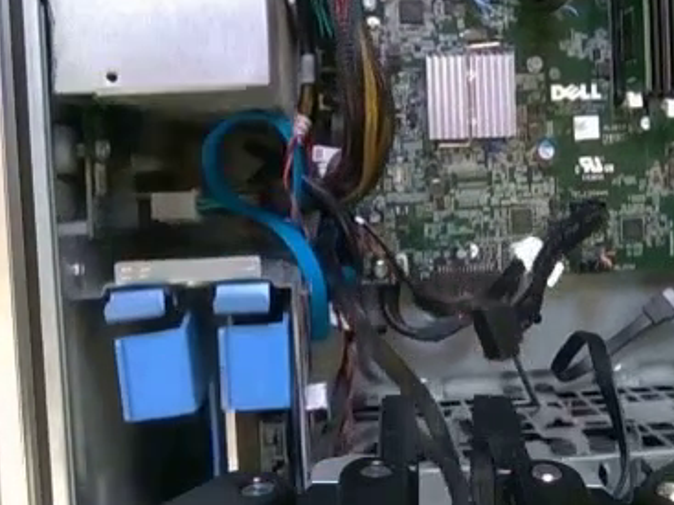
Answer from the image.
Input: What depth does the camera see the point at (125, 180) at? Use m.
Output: 0.253m
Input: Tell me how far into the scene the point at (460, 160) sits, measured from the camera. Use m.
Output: 0.356m
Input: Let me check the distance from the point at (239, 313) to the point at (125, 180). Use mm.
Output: 65mm
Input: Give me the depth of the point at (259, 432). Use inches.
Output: 9.3in
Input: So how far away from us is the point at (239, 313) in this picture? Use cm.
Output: 23.0cm
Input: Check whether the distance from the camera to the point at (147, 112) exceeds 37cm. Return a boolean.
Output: False
